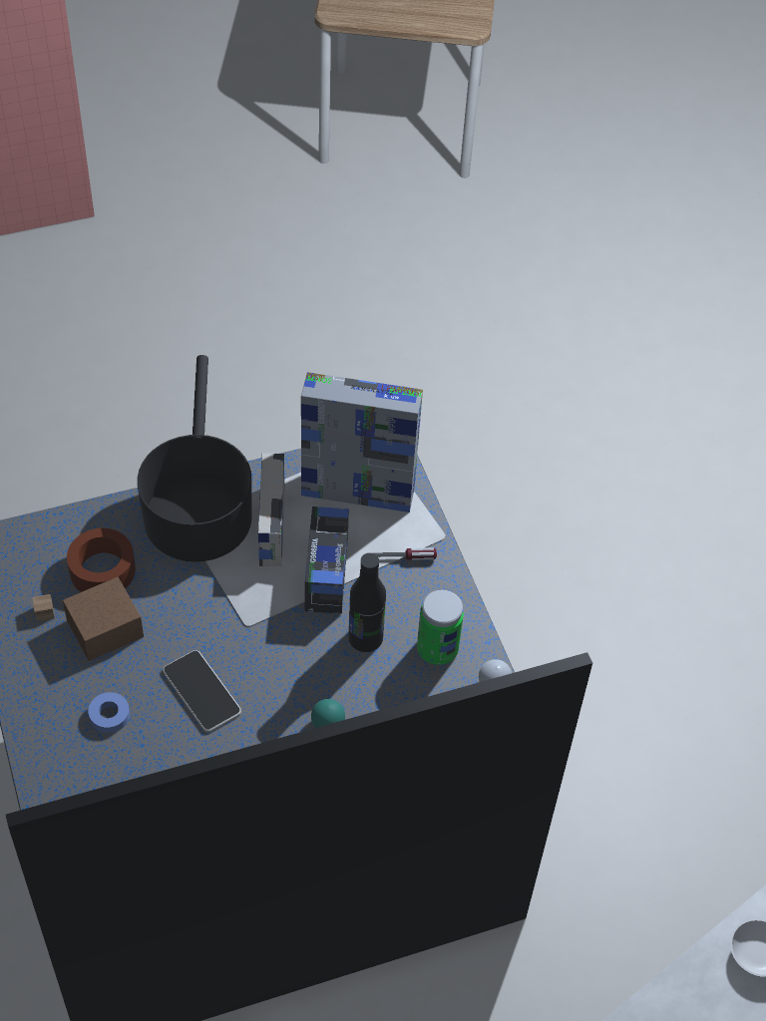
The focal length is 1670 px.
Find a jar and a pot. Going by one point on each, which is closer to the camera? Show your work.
Jar: pixel (440, 627), depth ≈ 275.6 cm
Pot: pixel (195, 490), depth ≈ 304.5 cm
Comparison: 275.6 < 304.5
Closer to the camera: jar
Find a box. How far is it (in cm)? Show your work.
Position in the image: (326, 559)
Edges: (322, 611), (330, 508)
Size in pixels = √((330 - 322)² + (611 - 508)²) = 103 px
Actual size ≈ 18.2 cm
Depth = focal length × actual size / size in pixels = 1670 × 18.2 / 103 = 295.1 cm
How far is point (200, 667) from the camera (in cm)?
281.8
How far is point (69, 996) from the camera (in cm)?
279.6
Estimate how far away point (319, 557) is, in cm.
285.8
